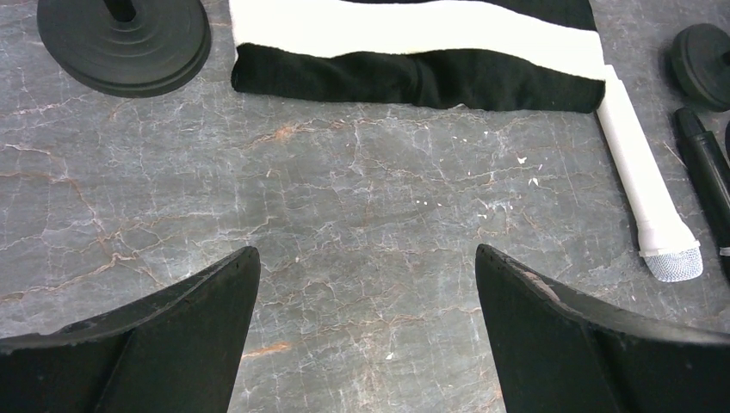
For the next grasp on the white microphone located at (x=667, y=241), shift left or shift right?
A) right
B) left
-> A)
For the next grasp on the stand located at (x=130, y=46), shift left or shift right?
A) right
B) left
-> B)
Along the approach vector, what's the offset from the TCP to the stand located at (x=130, y=46)?
A) 0.18 m
B) 0.37 m
C) 0.26 m
-> A)
